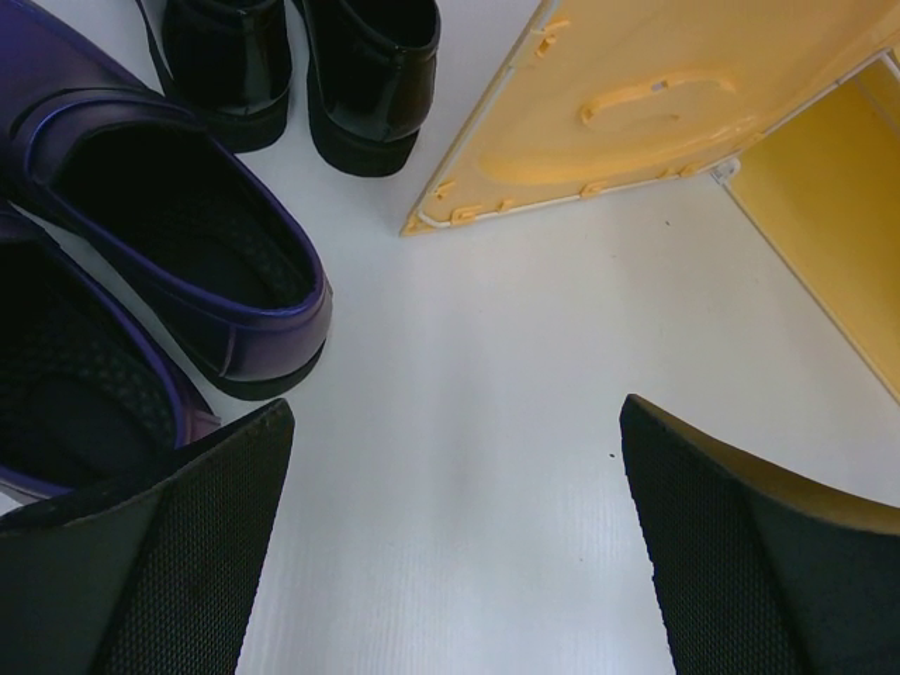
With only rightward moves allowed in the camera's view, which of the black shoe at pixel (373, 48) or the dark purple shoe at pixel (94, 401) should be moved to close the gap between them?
the dark purple shoe
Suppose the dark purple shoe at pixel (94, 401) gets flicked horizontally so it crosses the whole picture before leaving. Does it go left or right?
right
